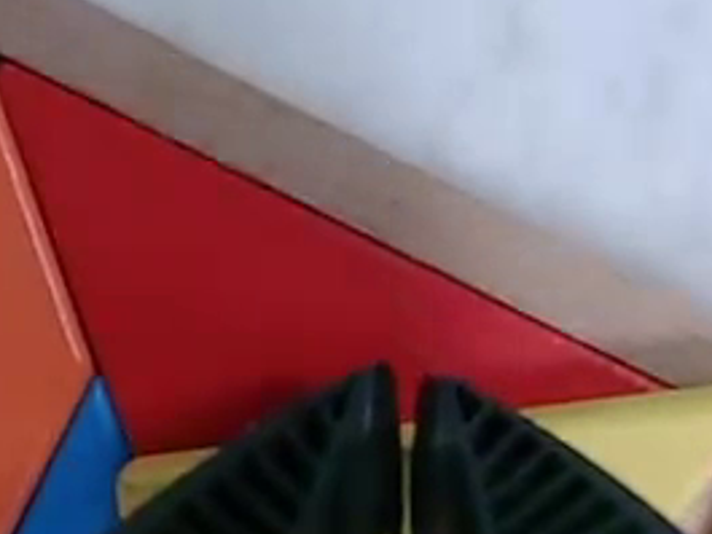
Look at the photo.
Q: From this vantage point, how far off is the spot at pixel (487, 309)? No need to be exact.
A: Maybe 13 cm.
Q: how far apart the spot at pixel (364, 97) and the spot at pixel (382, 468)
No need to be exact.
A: That's roughly 4 cm.
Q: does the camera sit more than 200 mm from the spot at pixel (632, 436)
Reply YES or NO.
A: NO
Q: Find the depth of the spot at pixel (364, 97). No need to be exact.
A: About 14 cm from the camera.
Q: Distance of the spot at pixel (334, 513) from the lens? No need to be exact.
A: Maybe 11 cm.
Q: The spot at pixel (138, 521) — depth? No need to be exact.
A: The depth is 10 cm.
